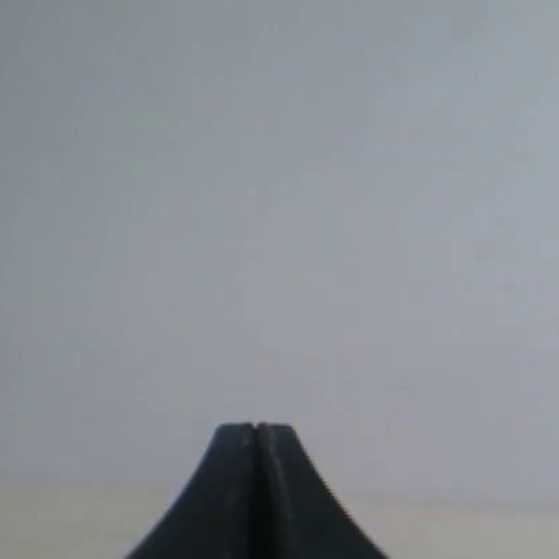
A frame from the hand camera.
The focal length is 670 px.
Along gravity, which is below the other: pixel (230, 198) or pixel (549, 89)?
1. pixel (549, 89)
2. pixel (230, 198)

2. pixel (230, 198)

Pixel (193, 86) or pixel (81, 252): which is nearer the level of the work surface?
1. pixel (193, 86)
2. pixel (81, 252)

2. pixel (81, 252)

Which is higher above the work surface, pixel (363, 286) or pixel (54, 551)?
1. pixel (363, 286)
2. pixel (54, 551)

1. pixel (363, 286)

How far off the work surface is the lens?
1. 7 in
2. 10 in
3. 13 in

3. 13 in

